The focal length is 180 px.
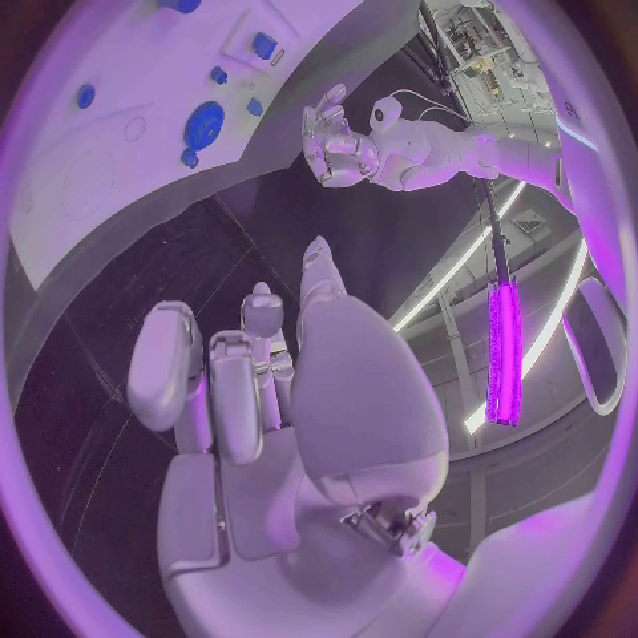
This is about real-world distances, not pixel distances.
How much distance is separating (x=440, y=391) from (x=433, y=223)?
7.614 feet

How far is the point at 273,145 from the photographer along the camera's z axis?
39.5 cm

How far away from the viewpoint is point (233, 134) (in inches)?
9.12

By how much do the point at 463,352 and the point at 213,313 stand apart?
8.994 ft

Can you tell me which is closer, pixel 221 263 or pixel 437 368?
pixel 221 263

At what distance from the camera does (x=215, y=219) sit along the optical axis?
2.513 ft

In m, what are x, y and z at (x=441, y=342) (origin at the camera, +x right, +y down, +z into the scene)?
(2.087, 0.300, 2.451)

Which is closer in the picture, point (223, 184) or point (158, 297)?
point (223, 184)

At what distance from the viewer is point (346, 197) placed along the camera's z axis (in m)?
0.90

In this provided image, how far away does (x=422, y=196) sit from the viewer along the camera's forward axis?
925 millimetres

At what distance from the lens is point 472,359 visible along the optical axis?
202.9 centimetres

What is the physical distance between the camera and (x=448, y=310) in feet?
7.45

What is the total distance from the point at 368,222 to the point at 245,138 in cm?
87.5

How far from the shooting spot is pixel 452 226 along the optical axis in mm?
1037

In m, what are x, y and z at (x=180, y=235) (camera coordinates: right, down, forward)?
(-0.588, -0.295, 0.630)

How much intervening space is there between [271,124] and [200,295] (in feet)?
2.16

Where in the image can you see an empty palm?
(273, 439)

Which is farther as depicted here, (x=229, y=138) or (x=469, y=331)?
(x=469, y=331)
